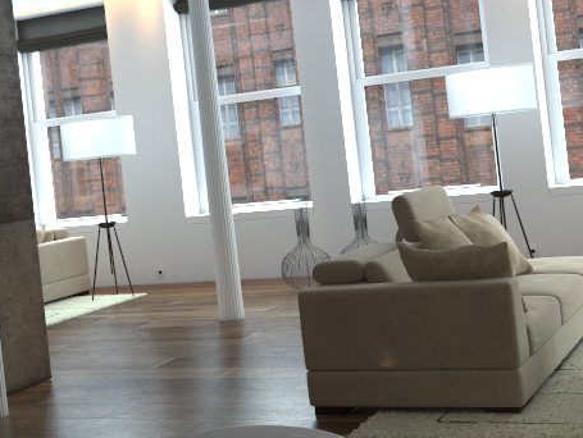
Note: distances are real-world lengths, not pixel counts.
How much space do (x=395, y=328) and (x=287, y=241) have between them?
5.93 metres

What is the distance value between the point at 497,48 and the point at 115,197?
14.6 ft

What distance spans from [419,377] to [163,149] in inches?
267

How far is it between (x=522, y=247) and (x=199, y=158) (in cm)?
348

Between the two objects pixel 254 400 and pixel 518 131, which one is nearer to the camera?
pixel 254 400

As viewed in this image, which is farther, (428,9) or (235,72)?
(235,72)

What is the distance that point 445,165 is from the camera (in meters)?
10.7

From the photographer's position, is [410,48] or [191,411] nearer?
[191,411]

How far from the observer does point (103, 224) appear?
10750mm

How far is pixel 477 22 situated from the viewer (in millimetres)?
10527

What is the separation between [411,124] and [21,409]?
566 cm

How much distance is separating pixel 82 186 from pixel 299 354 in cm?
593

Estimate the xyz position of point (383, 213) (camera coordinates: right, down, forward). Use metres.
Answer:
(0.85, -0.06, 10.68)

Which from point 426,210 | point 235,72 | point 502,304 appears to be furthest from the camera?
point 235,72

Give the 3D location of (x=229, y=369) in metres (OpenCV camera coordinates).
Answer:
(-0.37, 0.88, 6.75)

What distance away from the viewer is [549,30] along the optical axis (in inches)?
404

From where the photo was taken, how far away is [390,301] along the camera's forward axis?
204 inches

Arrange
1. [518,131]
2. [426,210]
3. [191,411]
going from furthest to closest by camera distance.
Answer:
[518,131] → [426,210] → [191,411]

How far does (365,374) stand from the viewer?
17.3 ft

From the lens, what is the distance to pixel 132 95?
457 inches

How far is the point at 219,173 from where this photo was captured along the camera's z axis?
8.65 metres

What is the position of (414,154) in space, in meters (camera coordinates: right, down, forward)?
(1.16, -0.62, 10.85)

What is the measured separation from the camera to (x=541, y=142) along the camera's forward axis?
1004 centimetres
